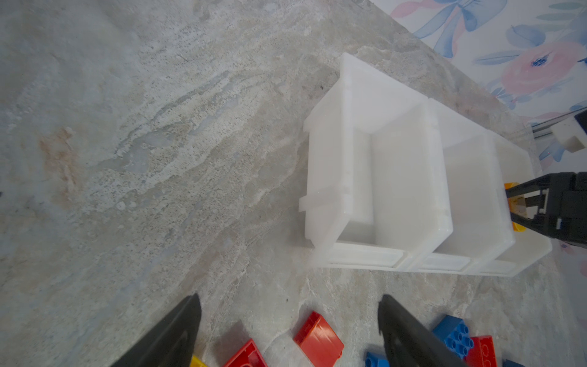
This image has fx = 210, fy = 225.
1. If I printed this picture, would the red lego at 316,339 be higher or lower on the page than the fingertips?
lower
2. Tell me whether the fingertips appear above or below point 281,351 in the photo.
above
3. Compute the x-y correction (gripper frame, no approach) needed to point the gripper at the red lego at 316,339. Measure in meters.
right 0.026 m and down 0.113 m
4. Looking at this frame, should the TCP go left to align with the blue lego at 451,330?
no
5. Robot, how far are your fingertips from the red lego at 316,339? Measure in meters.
roughly 0.126 m
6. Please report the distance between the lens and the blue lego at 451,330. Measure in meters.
roughly 0.259 m
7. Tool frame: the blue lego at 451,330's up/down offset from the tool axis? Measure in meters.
down 0.179 m
